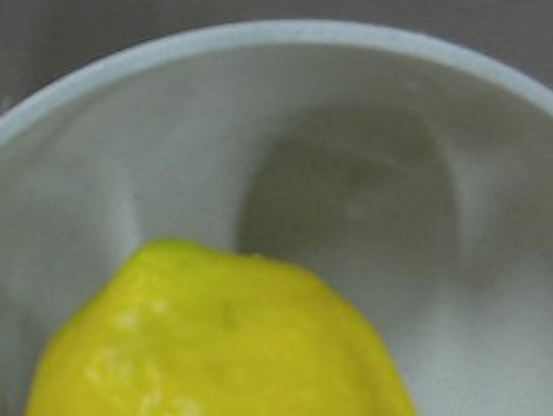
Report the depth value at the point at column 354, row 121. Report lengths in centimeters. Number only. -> 19
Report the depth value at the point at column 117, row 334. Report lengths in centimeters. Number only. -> 13
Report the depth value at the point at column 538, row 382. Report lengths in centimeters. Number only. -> 19
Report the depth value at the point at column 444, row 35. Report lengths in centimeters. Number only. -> 21
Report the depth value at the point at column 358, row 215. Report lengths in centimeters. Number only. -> 21
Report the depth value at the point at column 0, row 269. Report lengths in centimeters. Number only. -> 18
